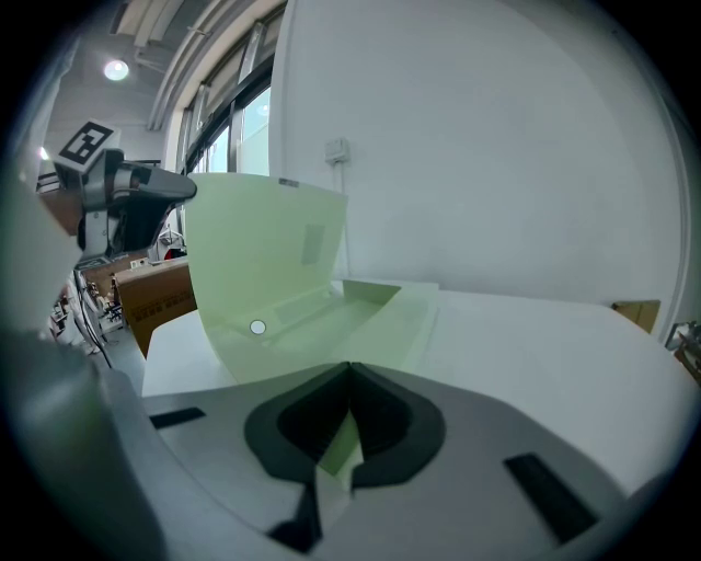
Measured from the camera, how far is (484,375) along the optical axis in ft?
0.506

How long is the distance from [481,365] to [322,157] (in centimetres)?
77.8

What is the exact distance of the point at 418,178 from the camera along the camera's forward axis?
0.446 metres

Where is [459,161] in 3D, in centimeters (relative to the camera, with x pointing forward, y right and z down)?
(37.8, 32.0, -36.1)

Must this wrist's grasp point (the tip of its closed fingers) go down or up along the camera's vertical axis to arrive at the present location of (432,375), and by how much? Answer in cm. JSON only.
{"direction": "down", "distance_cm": 6.2}

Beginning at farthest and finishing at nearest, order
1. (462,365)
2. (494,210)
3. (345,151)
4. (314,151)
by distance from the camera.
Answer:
(314,151), (345,151), (494,210), (462,365)

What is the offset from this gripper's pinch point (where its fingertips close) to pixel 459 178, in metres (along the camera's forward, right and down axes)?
(0.287, 0.326, -0.364)

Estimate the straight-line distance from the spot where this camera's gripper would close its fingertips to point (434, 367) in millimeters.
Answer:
151

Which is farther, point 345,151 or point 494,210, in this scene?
point 345,151

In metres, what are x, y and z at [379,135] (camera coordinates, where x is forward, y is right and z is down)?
(0.451, 0.092, -0.503)

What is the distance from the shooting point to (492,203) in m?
0.372

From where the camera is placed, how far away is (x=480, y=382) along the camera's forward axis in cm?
14.6

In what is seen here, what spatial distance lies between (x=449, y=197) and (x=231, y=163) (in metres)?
1.886

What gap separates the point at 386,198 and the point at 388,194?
1.6 centimetres

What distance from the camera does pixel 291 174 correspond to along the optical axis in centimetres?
63.9

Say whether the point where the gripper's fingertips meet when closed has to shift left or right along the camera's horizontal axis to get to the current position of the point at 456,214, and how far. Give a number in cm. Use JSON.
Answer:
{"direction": "right", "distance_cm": 31.9}

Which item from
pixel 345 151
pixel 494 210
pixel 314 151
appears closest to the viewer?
pixel 494 210

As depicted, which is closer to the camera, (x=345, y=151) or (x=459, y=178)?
(x=459, y=178)

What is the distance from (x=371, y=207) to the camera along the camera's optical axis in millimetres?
541

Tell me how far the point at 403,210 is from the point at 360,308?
35.2 cm

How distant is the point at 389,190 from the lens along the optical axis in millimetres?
498

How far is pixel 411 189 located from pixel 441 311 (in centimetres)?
38.7

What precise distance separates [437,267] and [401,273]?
12.2 cm

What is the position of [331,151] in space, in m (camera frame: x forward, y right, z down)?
(0.517, -0.080, -0.484)

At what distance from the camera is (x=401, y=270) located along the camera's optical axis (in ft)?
1.809

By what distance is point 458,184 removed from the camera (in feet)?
1.318

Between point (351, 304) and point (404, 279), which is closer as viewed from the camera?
point (351, 304)
